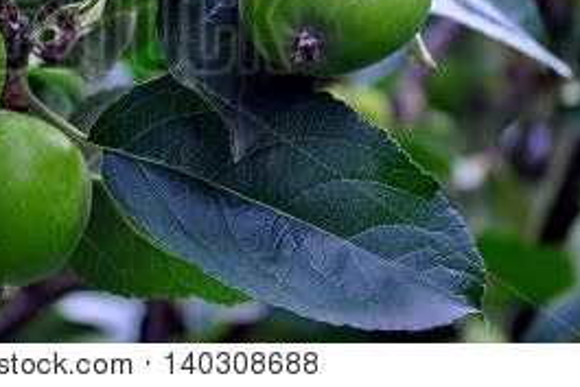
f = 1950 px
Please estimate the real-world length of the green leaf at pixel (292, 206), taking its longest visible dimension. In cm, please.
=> 9.3 cm
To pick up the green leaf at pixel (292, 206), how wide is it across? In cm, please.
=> 4.7 cm
